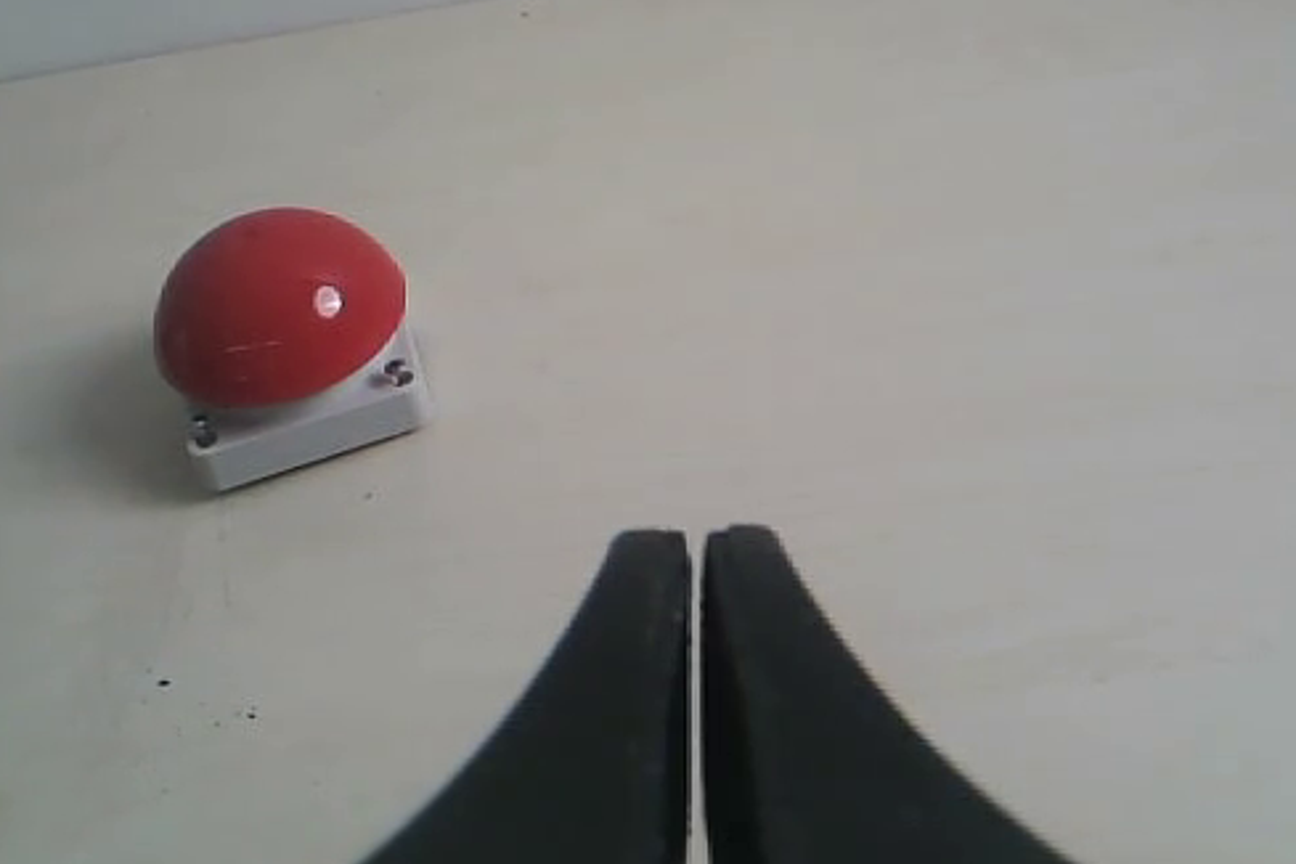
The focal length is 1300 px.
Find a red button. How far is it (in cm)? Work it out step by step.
Position in the image: (282, 300)
Opposite edges: (158, 317), (403, 293)
Size in pixels = sqrt((403 - 158)**2 + (317 - 293)**2) = 246 px
Physical size ~ 8.3 cm
Distance = focal length * physical size / size in pixels = 1300 * 8.3 / 246 = 43.9 cm
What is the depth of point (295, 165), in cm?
61.7
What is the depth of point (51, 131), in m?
0.668
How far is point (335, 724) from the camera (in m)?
0.398
